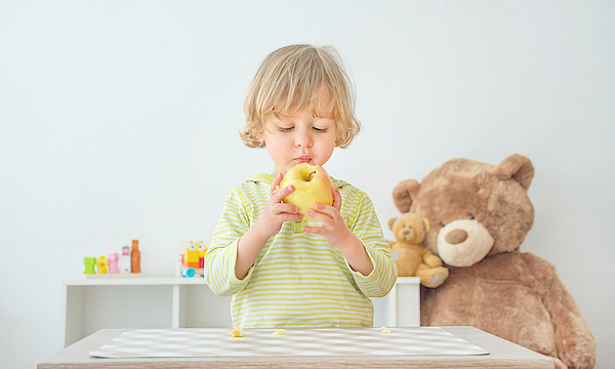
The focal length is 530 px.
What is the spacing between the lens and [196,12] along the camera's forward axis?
2.06 m

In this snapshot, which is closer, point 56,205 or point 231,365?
point 231,365

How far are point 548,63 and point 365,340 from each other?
1.89 m

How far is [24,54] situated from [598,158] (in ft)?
7.32

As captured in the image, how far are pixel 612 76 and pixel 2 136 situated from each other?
2.35 meters

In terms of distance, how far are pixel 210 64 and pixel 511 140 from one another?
119 cm

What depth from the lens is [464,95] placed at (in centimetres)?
205

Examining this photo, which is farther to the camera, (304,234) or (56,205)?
(56,205)

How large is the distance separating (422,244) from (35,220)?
140cm

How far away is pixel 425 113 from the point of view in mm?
2037

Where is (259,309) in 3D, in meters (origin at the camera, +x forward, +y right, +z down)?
(0.81, -0.07, 0.19)

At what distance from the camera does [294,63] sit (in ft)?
3.00

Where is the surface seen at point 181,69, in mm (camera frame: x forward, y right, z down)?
(2039, -483, -444)

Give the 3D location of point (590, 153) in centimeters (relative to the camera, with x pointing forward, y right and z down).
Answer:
(204, 109, -12)

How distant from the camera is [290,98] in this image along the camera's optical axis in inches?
34.4

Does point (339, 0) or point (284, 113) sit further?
point (339, 0)

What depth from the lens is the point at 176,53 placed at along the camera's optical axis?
6.70ft

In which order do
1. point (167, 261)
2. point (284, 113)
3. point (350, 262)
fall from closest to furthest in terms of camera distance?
point (350, 262) < point (284, 113) < point (167, 261)

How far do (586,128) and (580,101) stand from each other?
0.35 ft

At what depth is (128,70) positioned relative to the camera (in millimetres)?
2023

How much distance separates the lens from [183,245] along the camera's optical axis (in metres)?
1.92

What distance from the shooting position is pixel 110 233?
1.95 metres

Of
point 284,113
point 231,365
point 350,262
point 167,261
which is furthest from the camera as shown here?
point 167,261
